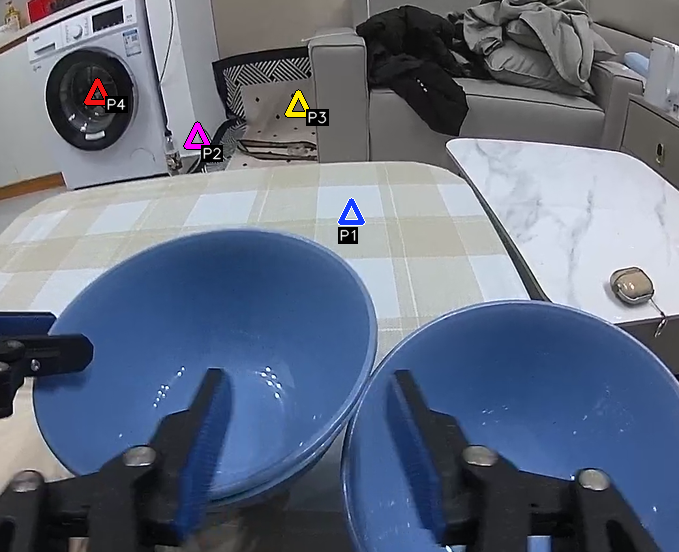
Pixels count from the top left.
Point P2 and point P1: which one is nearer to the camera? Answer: Point P1
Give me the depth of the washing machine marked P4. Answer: 159 cm
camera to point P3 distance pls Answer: 226 cm
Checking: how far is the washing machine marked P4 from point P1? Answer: 185 cm
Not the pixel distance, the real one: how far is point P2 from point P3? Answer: 74 cm
